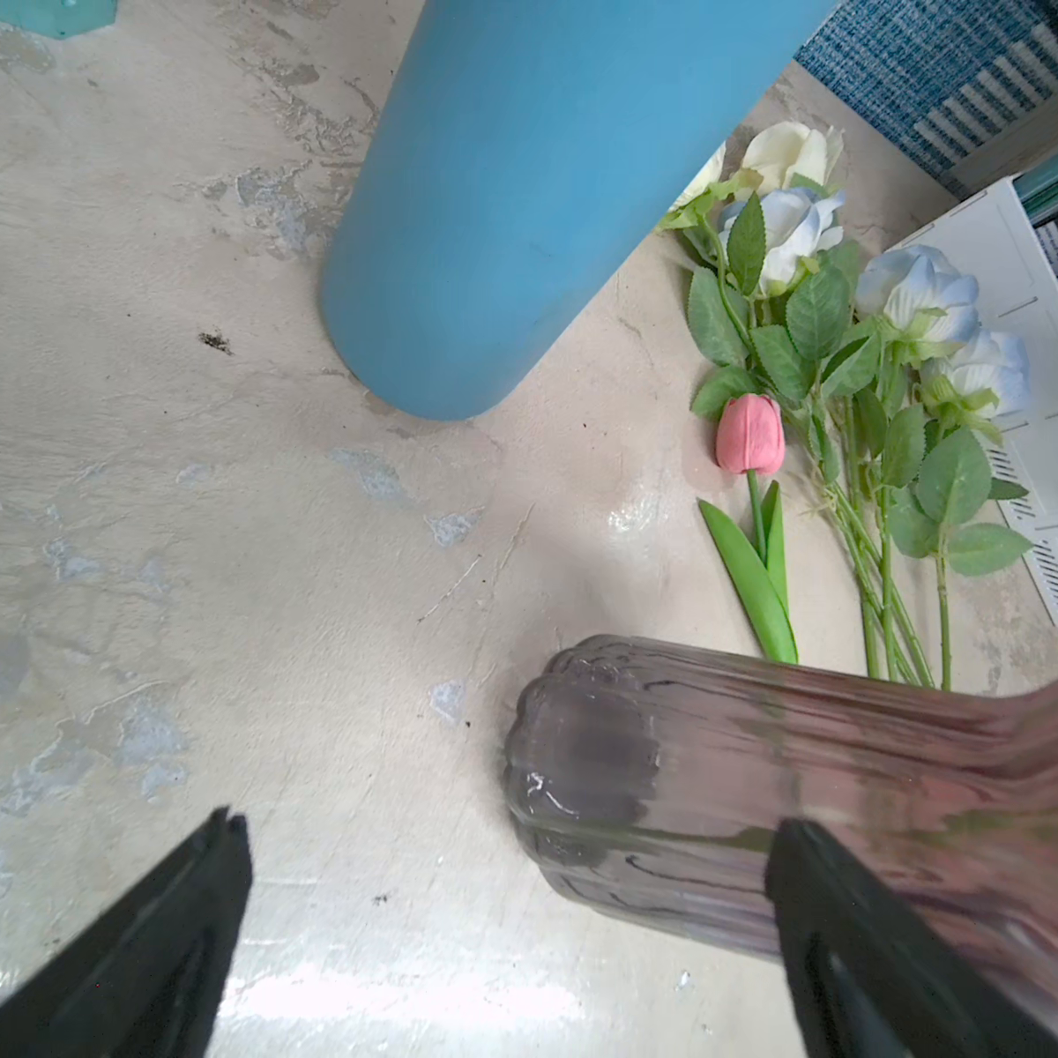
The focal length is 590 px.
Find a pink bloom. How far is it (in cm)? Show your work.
Pixel: (752, 428)
Endpoints: (750, 394), (750, 469)
Size in pixels = 469 − 394 = 75 px
Real size ≈ 3.9 cm
Distance from the camera = focal length × real size / size in pixels = 590 × 3.9 / 75 = 30.7 cm
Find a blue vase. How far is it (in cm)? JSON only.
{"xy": [558, 115], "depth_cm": 13.4}
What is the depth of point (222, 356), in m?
0.237
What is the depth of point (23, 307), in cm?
21.0
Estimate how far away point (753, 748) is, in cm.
16.1
